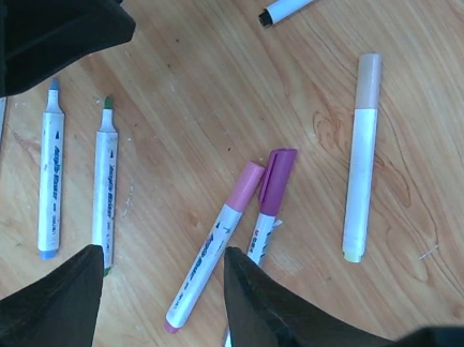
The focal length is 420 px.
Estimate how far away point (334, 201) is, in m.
0.26
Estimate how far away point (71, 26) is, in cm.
17.9
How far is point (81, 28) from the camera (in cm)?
18.5
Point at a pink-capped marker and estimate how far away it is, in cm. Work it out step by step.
Pixel: (227, 221)
Edges: (169, 331), (257, 164)
Size in the image = √((257 - 169)² + (331 - 164)²) = 189 px
True size ≈ 12.1 cm
Distance from the camera = focal length · true size / size in the image = 420 · 12.1 / 189 = 26.9 cm
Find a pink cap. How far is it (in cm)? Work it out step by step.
Pixel: (245, 184)
Edges: (233, 209), (257, 164)
Size in the image = √((257 - 233)² + (209 - 164)²) = 51 px
True size ≈ 3.1 cm
Distance from the camera = focal length · true size / size in the image = 420 · 3.1 / 51 = 25.5 cm
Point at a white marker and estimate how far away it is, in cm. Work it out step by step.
Pixel: (370, 61)
Edges: (352, 262), (371, 54)
Size in the image = √((371 - 352)² + (262 - 54)²) = 209 px
True size ≈ 12.2 cm
Distance from the camera = focal length · true size / size in the image = 420 · 12.2 / 209 = 24.5 cm
